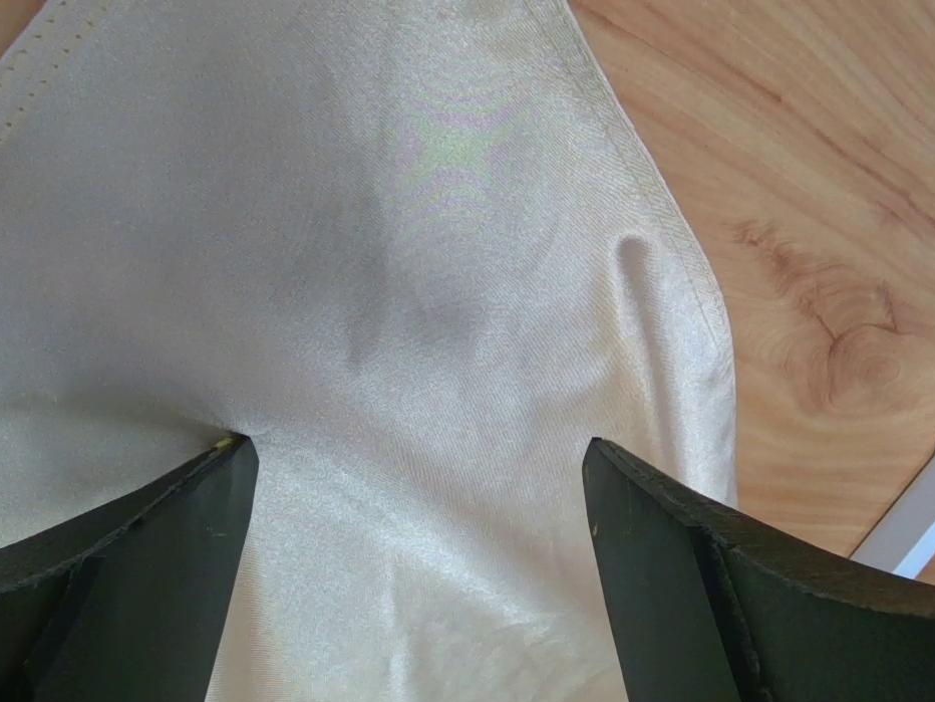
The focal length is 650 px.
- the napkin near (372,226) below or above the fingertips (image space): above
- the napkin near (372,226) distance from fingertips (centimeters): 5.2
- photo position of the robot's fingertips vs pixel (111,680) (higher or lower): higher
